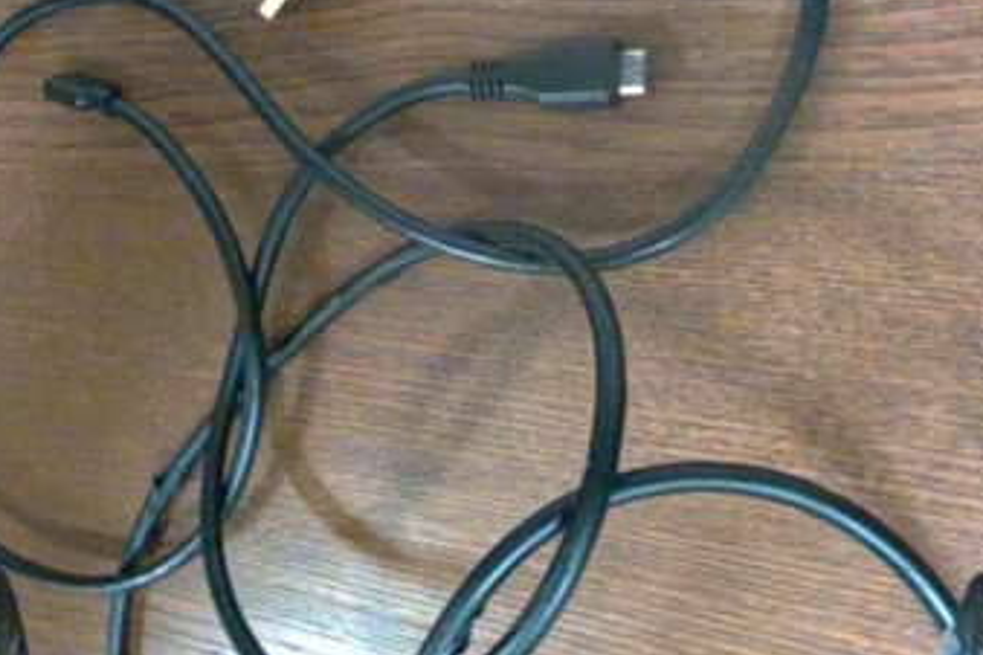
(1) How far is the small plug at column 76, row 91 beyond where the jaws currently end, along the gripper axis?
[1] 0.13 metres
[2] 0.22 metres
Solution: 2
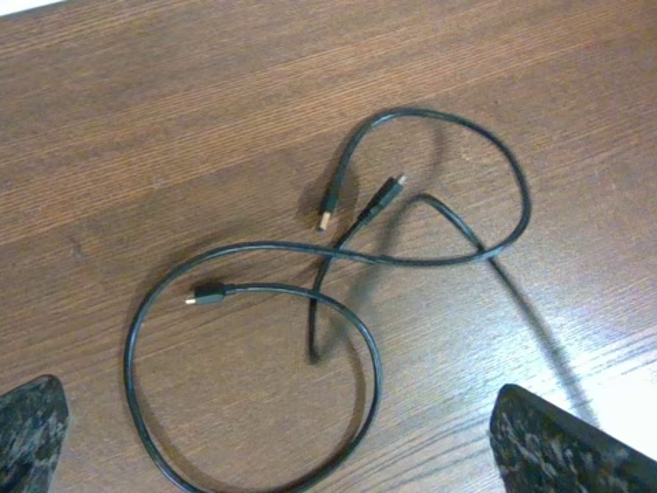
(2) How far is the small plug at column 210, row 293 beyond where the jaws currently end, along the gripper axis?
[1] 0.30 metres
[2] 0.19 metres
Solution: 2
